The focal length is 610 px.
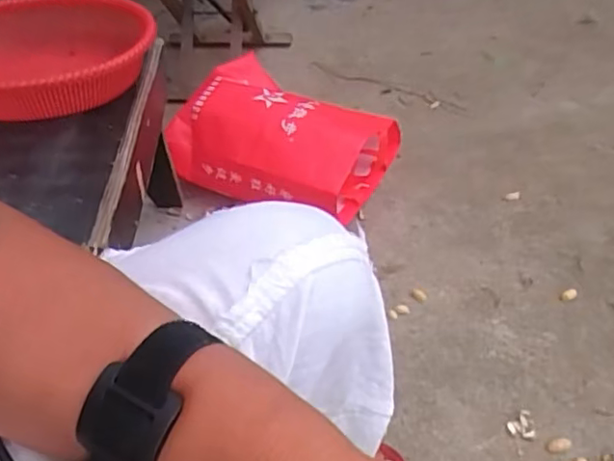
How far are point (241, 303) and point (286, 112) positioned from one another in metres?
0.734

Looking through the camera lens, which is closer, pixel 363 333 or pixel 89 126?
pixel 363 333

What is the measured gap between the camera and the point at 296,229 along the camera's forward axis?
1.040 feet

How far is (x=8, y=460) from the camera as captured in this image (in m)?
0.266

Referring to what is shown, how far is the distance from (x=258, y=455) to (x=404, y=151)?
1.063m

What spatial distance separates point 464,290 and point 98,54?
633 millimetres

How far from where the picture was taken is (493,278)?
0.952 metres

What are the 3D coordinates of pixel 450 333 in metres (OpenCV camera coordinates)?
(0.201, 0.144, 0.877)

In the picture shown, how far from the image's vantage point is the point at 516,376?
835mm

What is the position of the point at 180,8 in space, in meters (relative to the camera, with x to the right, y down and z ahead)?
(-0.292, -0.514, 1.388)

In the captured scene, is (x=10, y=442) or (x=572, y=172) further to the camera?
(x=572, y=172)

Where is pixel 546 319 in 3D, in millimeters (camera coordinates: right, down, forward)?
(343, 128, 906)

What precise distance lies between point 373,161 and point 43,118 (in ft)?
2.031

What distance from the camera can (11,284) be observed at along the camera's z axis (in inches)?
9.84

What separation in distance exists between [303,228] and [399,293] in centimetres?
62.8

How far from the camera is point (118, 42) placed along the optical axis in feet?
2.758

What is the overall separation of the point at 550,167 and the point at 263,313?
1.020 m

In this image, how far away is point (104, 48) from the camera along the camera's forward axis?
841mm

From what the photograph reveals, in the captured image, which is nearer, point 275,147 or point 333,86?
point 275,147

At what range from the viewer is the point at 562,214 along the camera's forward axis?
1.066 meters

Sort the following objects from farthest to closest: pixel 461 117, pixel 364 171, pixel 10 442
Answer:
pixel 461 117 > pixel 364 171 > pixel 10 442

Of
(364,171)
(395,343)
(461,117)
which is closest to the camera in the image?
(395,343)

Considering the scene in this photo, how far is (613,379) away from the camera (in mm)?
828
